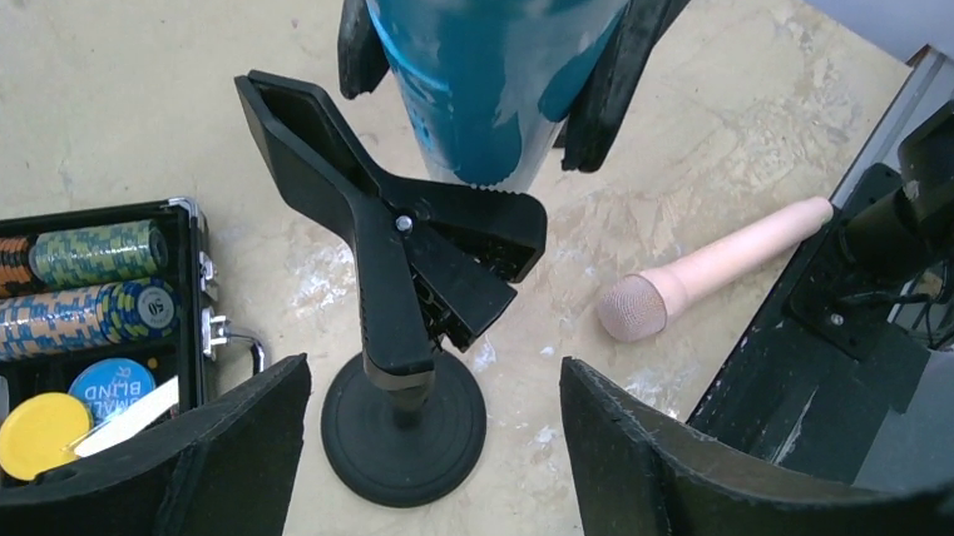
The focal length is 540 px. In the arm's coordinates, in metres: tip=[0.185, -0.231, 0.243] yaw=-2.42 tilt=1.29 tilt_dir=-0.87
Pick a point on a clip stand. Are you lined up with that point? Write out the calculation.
Clip stand: pixel (445, 239)
Where the gripper would land if lowered vertically: (434, 367)
Gap right in the image ≈ -0.001 m
Gap up in the image ≈ 0.014 m
Image right, in the arm's axes = (cos(yaw), sin(yaw)) = (cos(-2.42), sin(-2.42)) = (-0.751, -0.661)
Image up, in the arm's axes = (-sin(yaw), cos(yaw)) = (0.661, -0.751)
Move = gap right × image right + gap up × image up = -0.001 × (-0.751, -0.661) + 0.014 × (0.661, -0.751) = (0.010, -0.010) m
New position = tip + move = (0.185, -0.231) + (0.010, -0.010) = (0.195, -0.241) m
Length of the move = √(0.010² + (-0.010)²) = 0.014 m
Lined up (within 0.02 m)? 0.014 < 0.02, so yes
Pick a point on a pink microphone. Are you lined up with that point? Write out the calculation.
Pink microphone: pixel (648, 298)
Where the gripper would land if lowered vertically: (434, 367)
Gap right in the image ≈ 0.155 m
Gap up in the image ≈ 0.108 m
Image right, in the arm's axes = (cos(yaw), sin(yaw)) = (cos(-2.42), sin(-2.42)) = (-0.751, -0.661)
Image up, in the arm's axes = (-sin(yaw), cos(yaw)) = (0.661, -0.751)
Move = gap right × image right + gap up × image up = 0.155 × (-0.751, -0.661) + 0.108 × (0.661, -0.751) = (-0.045, -0.184) m
New position = tip + move = (0.185, -0.231) + (-0.045, -0.184) = (0.140, -0.415) m
Length of the move = √((-0.045)² + (-0.184)²) = 0.189 m
Lined up (within 0.02 m)? 0.189 ≥ 0.02, so no
